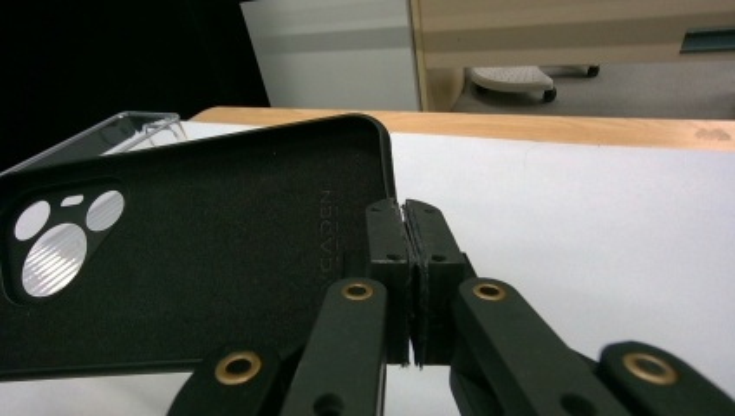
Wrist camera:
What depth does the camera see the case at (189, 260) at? ~10.8 cm
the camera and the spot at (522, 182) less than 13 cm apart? no
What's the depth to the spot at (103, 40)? ~107.1 cm
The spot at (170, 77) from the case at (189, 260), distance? ~139.6 cm
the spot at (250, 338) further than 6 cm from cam yes
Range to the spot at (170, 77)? ~127.4 cm
